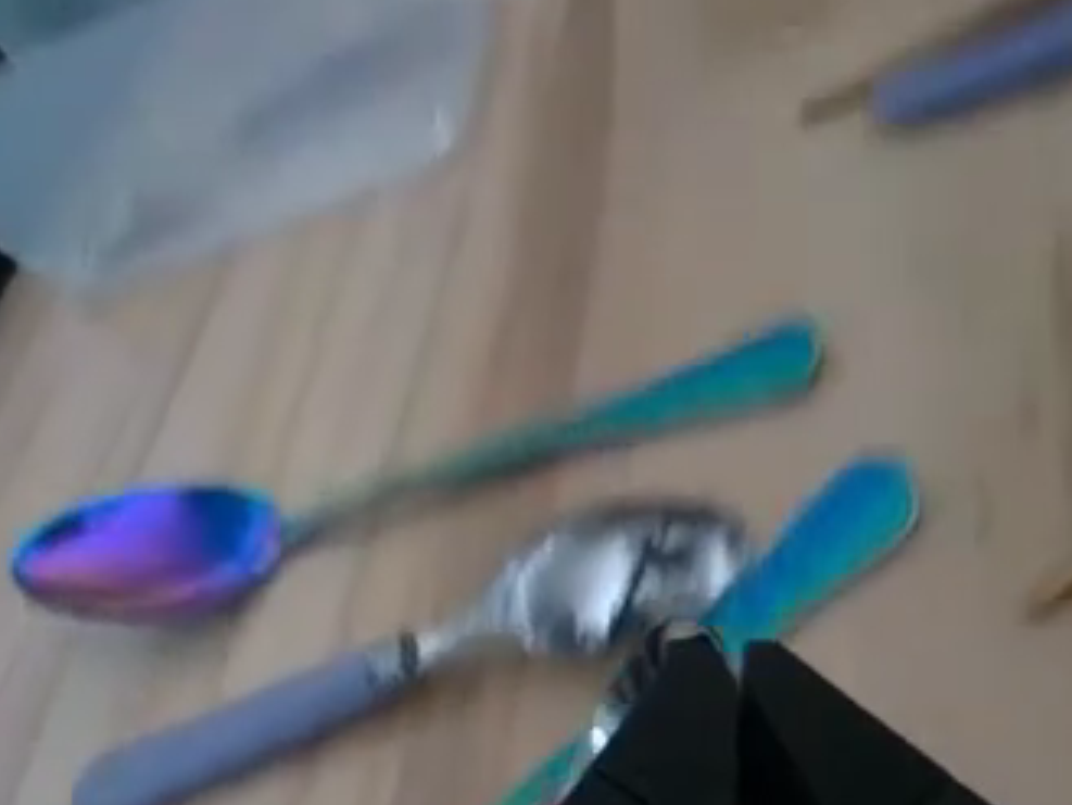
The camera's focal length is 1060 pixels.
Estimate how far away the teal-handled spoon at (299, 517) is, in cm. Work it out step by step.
Real size ≈ 19.4 cm
Edges: (21, 589), (810, 386)
Size in pixels = √((810 − 21)² + (589 − 386)²) = 815 px
Depth = focal length × real size / size in pixels = 1060 × 19.4 / 815 = 25.2 cm
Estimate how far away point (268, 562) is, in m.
0.260
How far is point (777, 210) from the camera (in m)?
0.261
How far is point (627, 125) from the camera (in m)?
0.307
